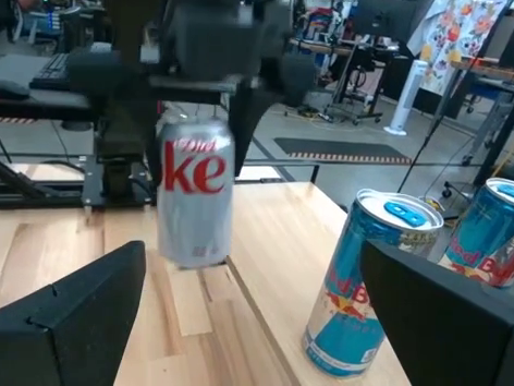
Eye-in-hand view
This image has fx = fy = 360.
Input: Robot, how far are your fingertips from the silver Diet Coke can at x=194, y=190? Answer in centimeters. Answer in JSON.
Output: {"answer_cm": 17.3}
